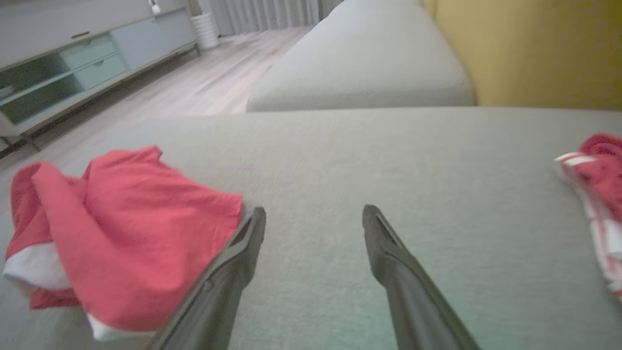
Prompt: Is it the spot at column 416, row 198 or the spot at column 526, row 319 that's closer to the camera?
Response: It's the spot at column 526, row 319.

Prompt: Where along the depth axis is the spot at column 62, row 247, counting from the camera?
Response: It's roughly 0.141 m from the lens.

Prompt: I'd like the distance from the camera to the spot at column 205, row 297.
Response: 0.063 m.

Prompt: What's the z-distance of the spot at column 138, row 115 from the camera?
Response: Depth: 1.698 m.

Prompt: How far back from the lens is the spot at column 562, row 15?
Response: Its depth is about 0.347 m.

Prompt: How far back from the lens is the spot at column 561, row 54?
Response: The spot at column 561, row 54 sits about 0.372 m away.

